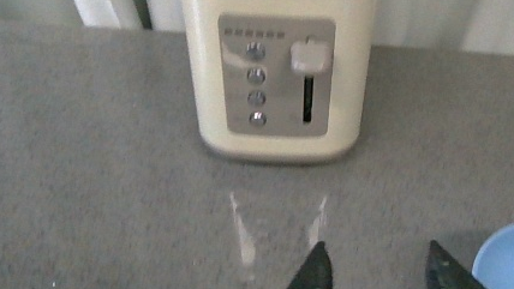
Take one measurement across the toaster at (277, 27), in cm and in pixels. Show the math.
True span ≈ 14.6 cm
Opposite edges: (186, 22), (370, 34)
Apparent span = √((370 − 186)² + (34 − 22)²) = 184 px
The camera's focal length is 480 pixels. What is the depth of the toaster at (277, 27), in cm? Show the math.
Depth = focal length × true span / apparent span = 480 × 14.6 / 184 = 38.1 cm
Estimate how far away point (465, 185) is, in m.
0.483
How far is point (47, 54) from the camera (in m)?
0.621
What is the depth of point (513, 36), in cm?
63.1
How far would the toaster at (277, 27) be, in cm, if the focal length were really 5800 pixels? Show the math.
Depth = focal length × true span / apparent span = 5800 × 14.6 / 184 = 460.2 cm
